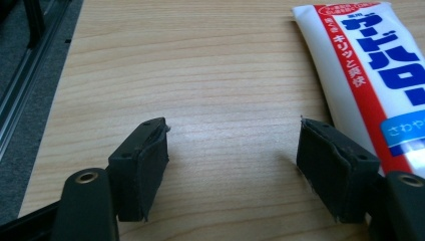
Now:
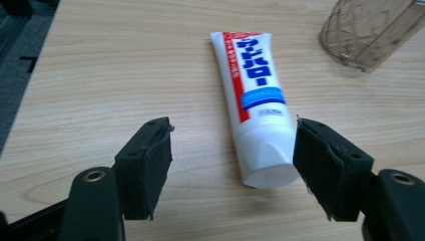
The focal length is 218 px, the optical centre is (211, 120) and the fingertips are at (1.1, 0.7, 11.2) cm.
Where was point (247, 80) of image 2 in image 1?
[387, 93]
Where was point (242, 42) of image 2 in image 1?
[350, 20]
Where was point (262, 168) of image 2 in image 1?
out of view
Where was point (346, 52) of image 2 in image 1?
out of view
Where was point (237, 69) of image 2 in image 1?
[359, 71]
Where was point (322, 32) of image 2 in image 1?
out of view
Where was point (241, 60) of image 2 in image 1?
[362, 53]
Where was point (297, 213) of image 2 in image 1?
out of view
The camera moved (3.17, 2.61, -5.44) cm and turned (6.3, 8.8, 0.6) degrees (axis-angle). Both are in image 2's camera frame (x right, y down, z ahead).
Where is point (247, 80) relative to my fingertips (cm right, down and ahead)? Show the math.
Same point in image 1: (387, 93)
Lens distortion: small
With the camera's turn undone = (387, 93) rotated by (-6.3, -8.8, -0.6) degrees = (336, 117)
Parallax in x = 336 - 247 = 89 px
Pixels from centre = 336 - 211 = 125 px
Depth = (focal length * move right - pixels from centre * move ahead) / parallax = (218 * 3.17 - 125 * (-5.44)) / 89 = (691.06 - (-680)) / 89 = 1371.06 / 89 = 15.4 cm
Right of the camera = (x - centre x) * depth / focal length = (247 - 211) * 15.4 / 218 = 2.5 cm
Down from the camera = (y - centre y) * depth / focal length = (80 - 120) * 15.4 / 218 = -2.8 cm
Offset = (right, down, depth) - fingertips = (2.5, -2.8, 15.4) - (1.1, 0.7, 11.2) = (1.4, -3.5, 4.2) cm
Is that point where the fingertips would close? no
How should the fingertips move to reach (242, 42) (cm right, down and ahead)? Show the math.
Same point in image 1: (350, 20)
Lens distortion: small
With the camera's turn undone = (350, 20) rotated by (-6.3, -8.8, -0.6) degrees = (302, 53)
Parallax in x = 302 - 242 = 60 px
Pixels from centre = 302 - 211 = 91 px
Depth = (focal length * move right - pixels from centre * move ahead) / parallax = (218 * 3.17 - 91 * (-5.44)) / 60 = (691.06 - (-495.04)) / 60 = 1186.1 / 60 = 19.8 cm
Right of the camera = (x - centre x) * depth / focal length = (242 - 211) * 19.8 / 218 = 2.8 cm
Down from the camera = (y - centre y) * depth / focal length = (42 - 120) * 19.8 / 218 = -7.1 cm
Offset = (right, down, depth) - fingertips = (2.8, -7.1, 19.8) - (1.1, 0.7, 11.2) = (1.7, -7.8, 8.6) cm
Is that point where the fingertips would close? no
